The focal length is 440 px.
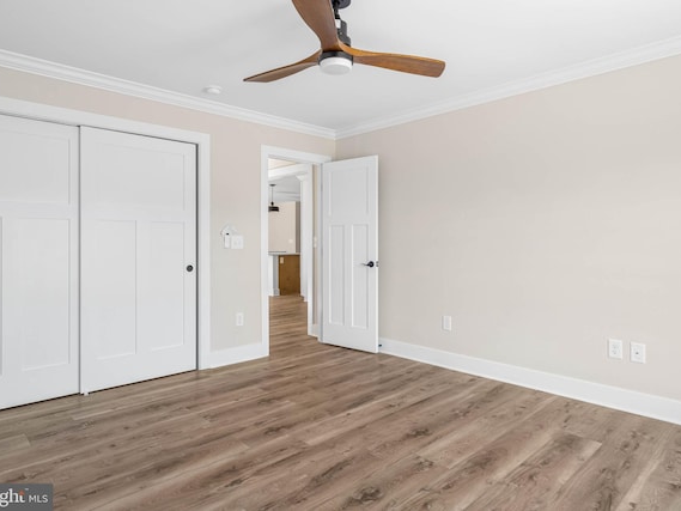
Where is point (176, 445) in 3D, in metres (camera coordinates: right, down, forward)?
(-0.94, 1.09, 2.55)

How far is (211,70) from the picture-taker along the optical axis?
3319 millimetres

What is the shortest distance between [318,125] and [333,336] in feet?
7.73

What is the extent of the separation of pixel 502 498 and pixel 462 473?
0.25 meters

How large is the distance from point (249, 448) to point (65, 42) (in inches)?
109

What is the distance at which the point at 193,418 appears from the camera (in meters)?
2.95

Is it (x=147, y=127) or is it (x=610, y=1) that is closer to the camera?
(x=610, y=1)

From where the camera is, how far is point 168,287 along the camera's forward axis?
3.90m

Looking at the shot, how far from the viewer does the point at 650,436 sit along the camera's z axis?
258 centimetres

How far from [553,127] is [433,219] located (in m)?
1.29

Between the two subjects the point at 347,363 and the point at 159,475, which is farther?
the point at 347,363

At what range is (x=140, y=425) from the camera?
9.33ft

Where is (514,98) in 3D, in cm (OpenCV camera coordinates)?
(142, -128, 357)

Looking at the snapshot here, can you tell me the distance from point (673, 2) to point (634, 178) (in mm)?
1062

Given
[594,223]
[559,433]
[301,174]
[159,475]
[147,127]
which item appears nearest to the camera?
[159,475]

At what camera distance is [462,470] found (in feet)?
7.31

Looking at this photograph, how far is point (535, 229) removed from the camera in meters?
3.44

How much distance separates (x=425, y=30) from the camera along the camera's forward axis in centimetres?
267

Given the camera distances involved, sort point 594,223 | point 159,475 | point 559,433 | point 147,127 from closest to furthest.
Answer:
point 159,475
point 559,433
point 594,223
point 147,127

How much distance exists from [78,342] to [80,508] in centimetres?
178

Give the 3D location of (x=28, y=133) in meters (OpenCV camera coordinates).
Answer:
(-2.23, -0.87, 3.22)

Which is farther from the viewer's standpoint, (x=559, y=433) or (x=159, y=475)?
(x=559, y=433)

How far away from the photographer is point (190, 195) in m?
4.02
